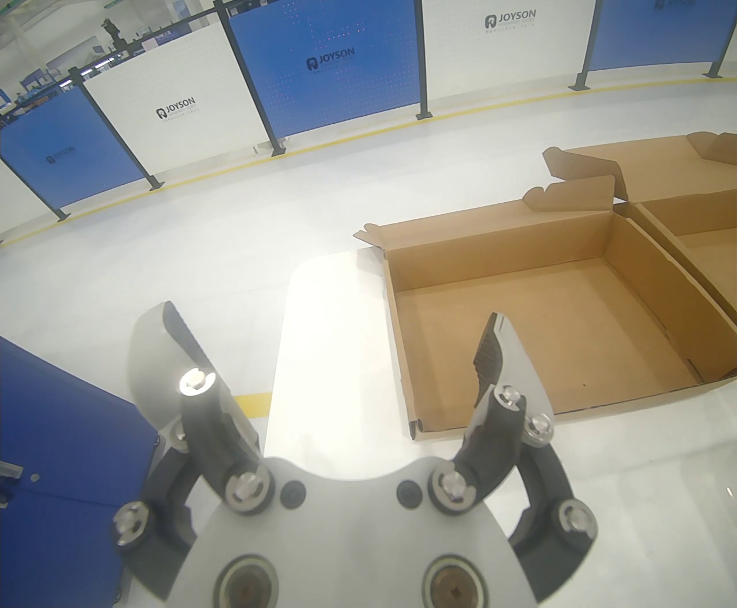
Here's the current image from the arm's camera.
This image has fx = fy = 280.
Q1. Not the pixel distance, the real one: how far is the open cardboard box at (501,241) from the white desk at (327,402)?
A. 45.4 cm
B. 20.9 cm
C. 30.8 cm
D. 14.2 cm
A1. C

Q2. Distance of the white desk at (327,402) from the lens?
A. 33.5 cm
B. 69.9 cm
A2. A

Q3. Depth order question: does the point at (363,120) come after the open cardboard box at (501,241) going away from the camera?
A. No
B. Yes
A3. B

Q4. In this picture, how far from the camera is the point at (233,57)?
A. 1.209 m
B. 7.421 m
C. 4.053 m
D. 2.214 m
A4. D

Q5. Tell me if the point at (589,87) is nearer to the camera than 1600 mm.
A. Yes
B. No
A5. B

